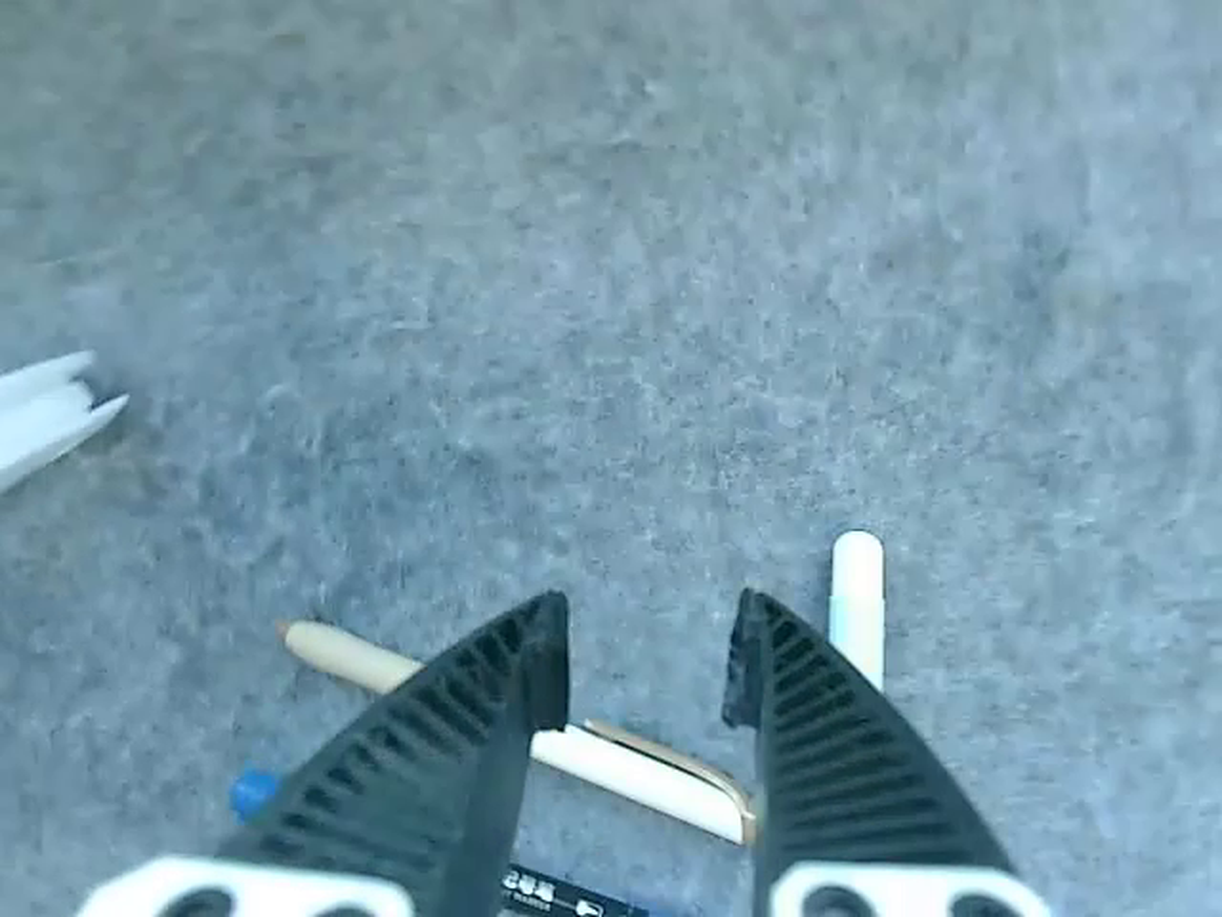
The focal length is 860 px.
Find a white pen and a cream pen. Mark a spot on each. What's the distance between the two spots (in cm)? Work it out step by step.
White pen: pixel (858, 595), depth ≈ 19.5 cm
Cream pen: pixel (352, 660), depth ≈ 22.4 cm
Difference across the image ≈ 12.6 cm
Depth difference = 22.4 − 19.5 = 2.9 cm
Total distance = √(difference across the image² + depth difference²) = √(12.6² + 2.9²) = 12.9 cm
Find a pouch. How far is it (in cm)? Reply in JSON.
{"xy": [48, 421], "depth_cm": 23.7}
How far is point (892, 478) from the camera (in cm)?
20.3
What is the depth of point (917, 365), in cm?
20.3
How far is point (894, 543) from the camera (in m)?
0.203
